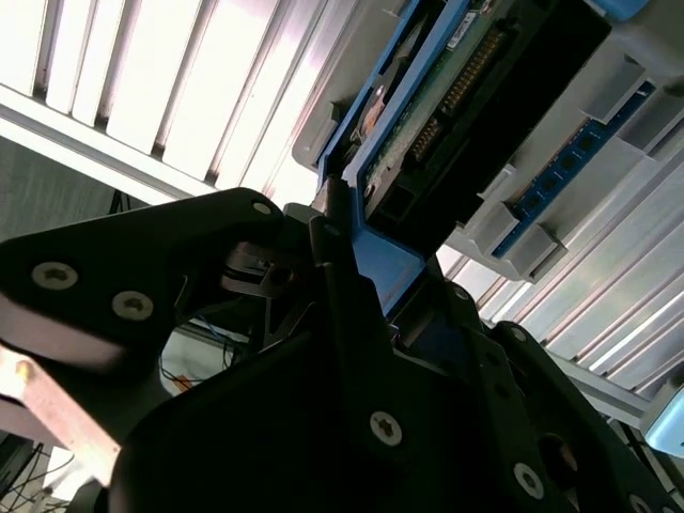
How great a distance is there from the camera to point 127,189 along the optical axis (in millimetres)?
308

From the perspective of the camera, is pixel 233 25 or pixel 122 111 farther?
pixel 122 111

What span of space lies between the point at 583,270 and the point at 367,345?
0.321 metres

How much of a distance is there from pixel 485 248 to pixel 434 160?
0.198m

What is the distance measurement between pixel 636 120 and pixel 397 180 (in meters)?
0.237

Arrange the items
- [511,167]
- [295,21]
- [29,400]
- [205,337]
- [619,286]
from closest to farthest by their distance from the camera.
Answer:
[29,400] → [295,21] → [511,167] → [619,286] → [205,337]

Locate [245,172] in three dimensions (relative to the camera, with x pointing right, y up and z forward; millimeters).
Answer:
(-68, 58, 301)

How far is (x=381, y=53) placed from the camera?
25.3 cm

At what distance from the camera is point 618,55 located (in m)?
0.250

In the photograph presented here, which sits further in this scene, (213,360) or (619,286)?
(213,360)

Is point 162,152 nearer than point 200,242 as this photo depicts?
No

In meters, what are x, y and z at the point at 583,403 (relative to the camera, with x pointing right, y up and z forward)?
(0.057, -0.035, 0.099)

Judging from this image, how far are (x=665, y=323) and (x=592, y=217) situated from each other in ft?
0.459

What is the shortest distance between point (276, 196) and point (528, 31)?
0.230 metres

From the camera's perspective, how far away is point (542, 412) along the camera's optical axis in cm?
9.9

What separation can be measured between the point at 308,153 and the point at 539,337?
0.258m

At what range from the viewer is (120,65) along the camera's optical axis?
26.5cm

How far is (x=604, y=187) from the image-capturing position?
295 millimetres

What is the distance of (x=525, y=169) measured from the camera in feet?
0.946

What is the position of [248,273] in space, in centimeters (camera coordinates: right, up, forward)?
(-2.3, -0.5, 10.6)

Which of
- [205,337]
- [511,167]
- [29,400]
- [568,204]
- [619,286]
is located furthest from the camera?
[205,337]

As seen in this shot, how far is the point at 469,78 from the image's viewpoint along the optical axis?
107mm

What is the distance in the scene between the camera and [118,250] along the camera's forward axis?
0.252 ft
